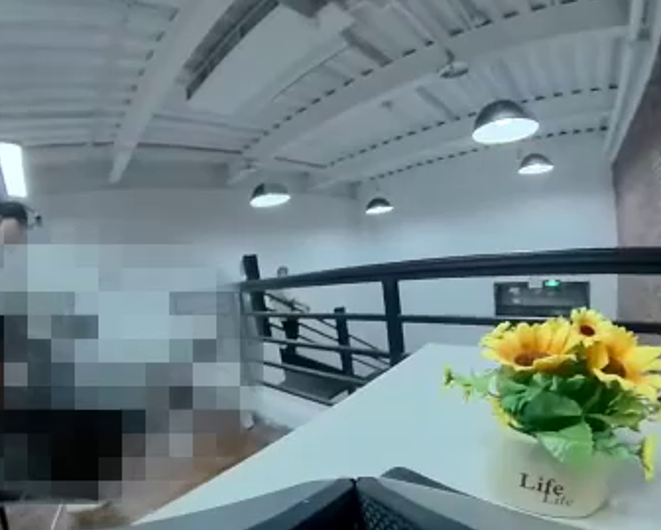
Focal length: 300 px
Of the point at (335, 152) and the point at (181, 233), which is a longer way from the camera? -> the point at (335, 152)
How far off is the pot from whoever took this picture? Use metres. -> 0.15 m
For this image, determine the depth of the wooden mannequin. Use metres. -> I don't see any wooden mannequin in this image.
